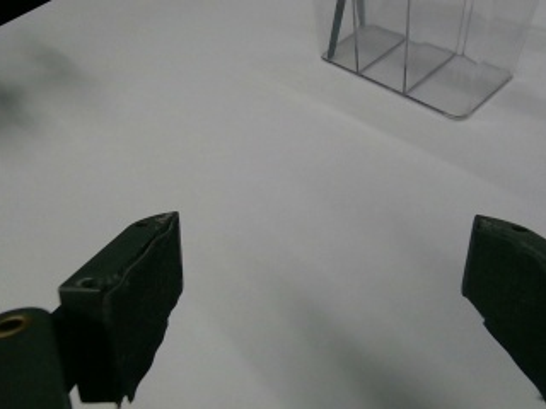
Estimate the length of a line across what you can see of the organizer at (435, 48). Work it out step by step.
Physical span ≈ 12.7 cm
Opposite edges: (325, 59), (517, 59)
Span in pixels = 517 - 325 = 192 px
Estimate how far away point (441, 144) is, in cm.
21.2
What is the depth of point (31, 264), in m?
0.226
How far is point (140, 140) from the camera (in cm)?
27.5
